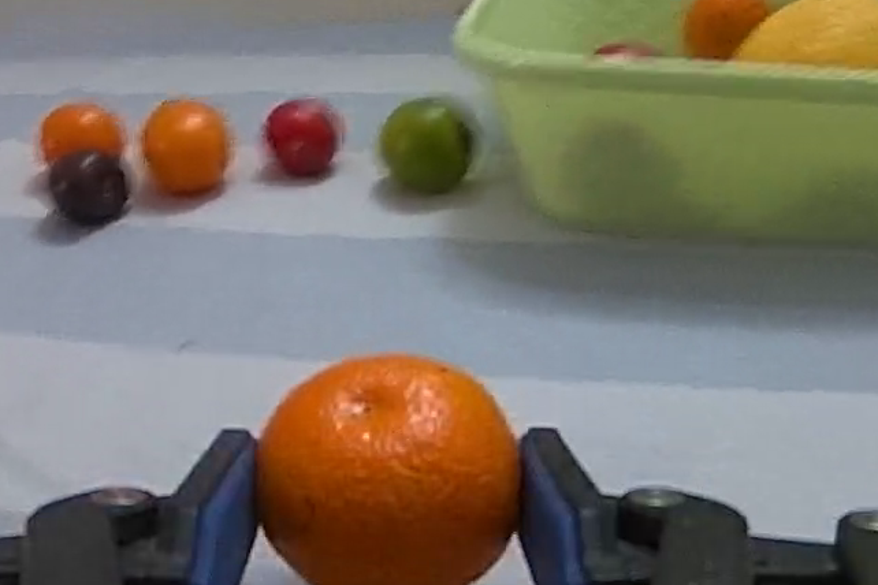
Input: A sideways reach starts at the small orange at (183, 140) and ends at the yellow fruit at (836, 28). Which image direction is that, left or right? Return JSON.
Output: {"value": "right"}
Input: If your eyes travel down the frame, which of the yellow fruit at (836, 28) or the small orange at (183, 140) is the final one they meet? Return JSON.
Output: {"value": "the small orange"}
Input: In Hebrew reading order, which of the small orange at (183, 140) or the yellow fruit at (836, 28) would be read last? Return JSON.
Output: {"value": "the small orange"}
